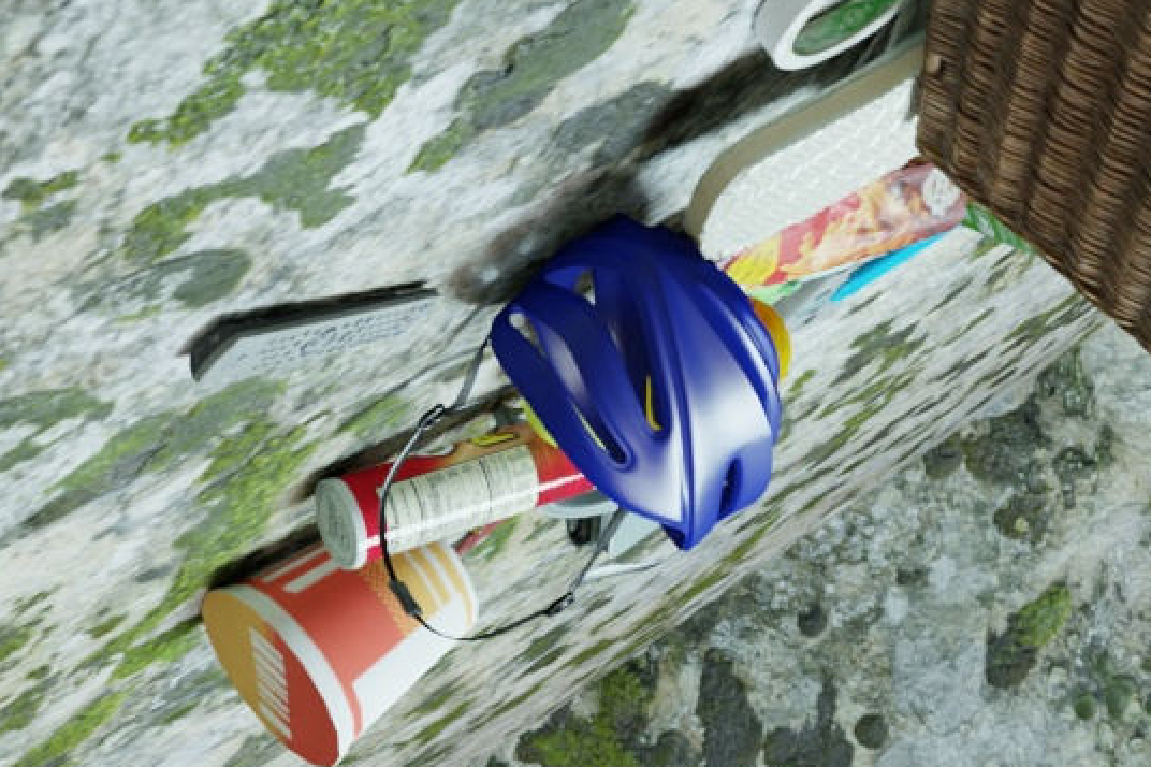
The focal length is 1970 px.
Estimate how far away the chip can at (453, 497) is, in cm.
113.0
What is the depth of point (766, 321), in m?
1.137
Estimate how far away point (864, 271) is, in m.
1.331
